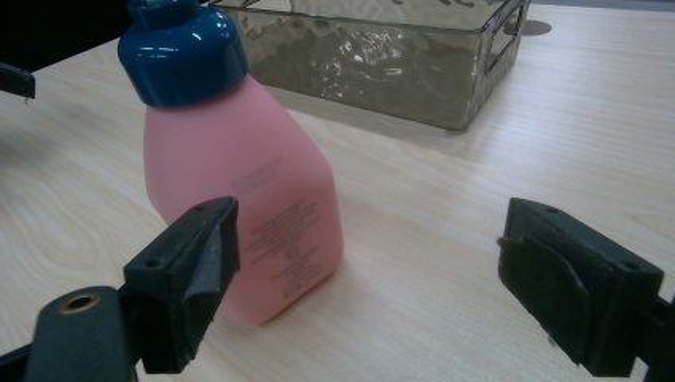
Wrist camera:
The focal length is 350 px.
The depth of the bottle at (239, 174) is 12 centimetres.
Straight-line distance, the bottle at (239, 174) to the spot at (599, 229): 19 centimetres.
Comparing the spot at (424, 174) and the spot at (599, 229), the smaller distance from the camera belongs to the spot at (599, 229).
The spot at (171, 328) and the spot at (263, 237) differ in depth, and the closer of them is the spot at (171, 328).
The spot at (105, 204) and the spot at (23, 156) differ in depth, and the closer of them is the spot at (105, 204).
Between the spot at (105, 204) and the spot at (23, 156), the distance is 14 centimetres.
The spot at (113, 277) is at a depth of 20 centimetres.
